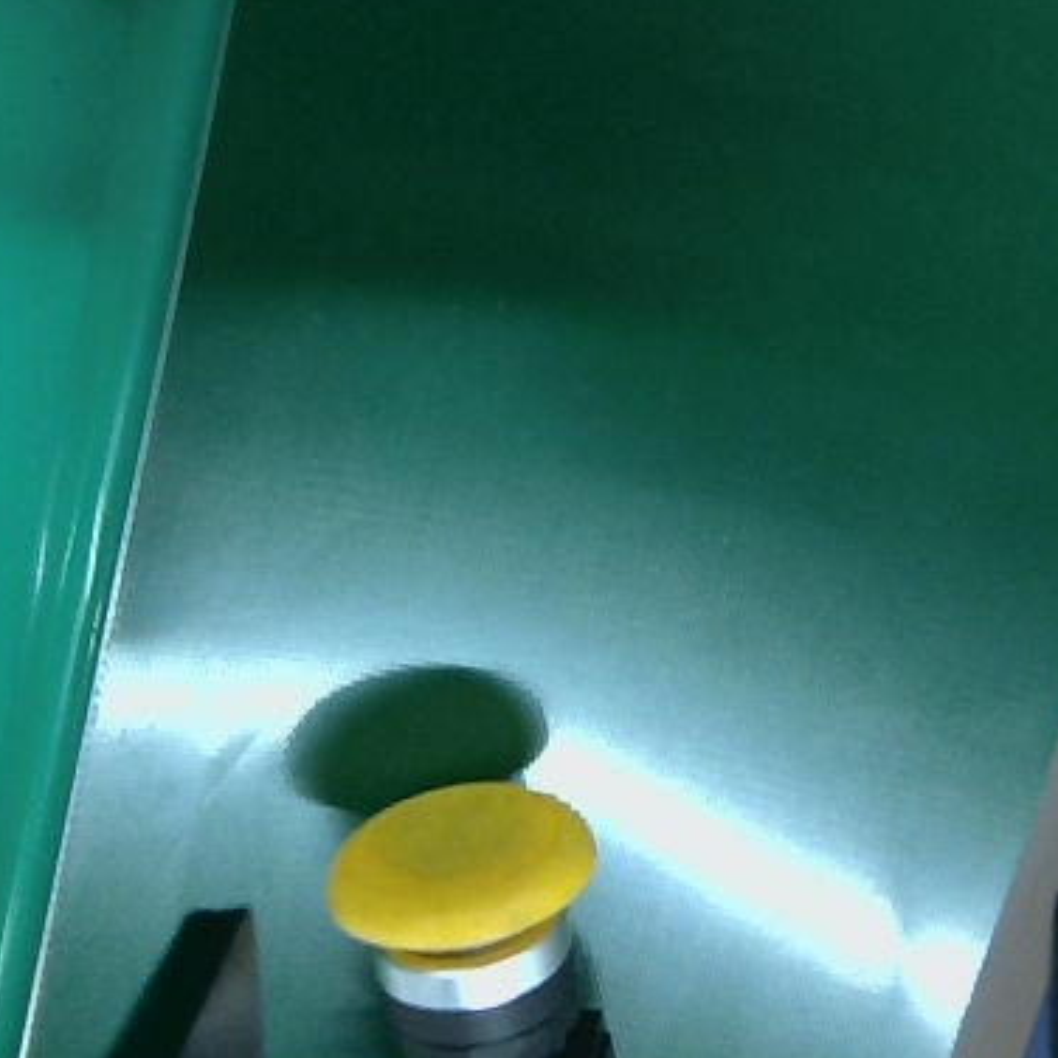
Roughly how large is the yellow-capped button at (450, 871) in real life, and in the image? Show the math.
Real span ≈ 3.8 cm
Edges: (330, 896), (592, 844)
Span in the image = sqrt((592 - 330)^2 + (896 - 844)^2) = 267 px
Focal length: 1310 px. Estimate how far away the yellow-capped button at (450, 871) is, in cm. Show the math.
Distance = focal length * real span / span in the image = 1310 * 3.8 / 267 = 18.6 cm
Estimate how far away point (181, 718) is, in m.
0.191
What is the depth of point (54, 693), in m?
0.243
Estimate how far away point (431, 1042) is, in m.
0.193
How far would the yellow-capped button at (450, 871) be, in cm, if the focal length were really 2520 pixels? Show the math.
Distance = focal length * real span / span in the image = 2520 * 3.8 / 267 = 35.9 cm
